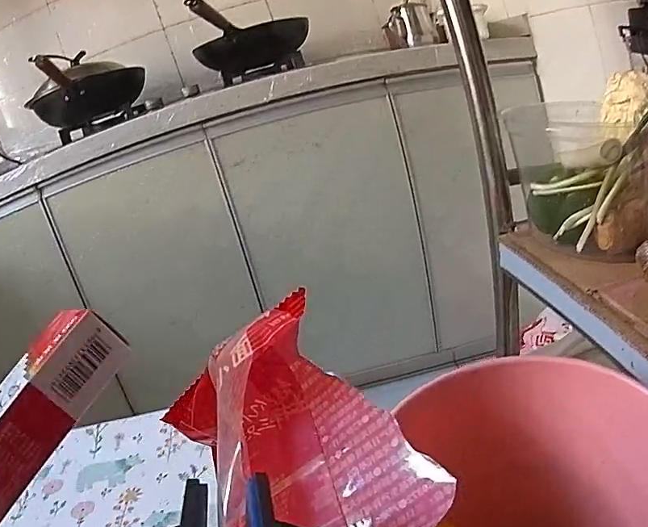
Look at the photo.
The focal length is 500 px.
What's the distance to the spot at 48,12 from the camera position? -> 131.9 centimeters.
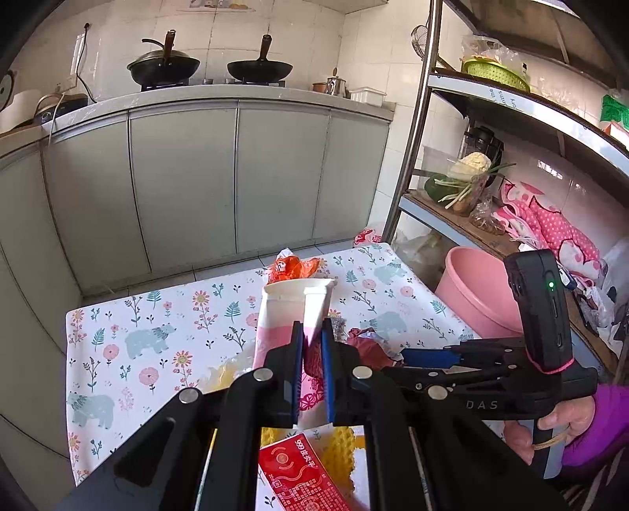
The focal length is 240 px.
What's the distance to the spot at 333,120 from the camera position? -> 89.7 centimeters.
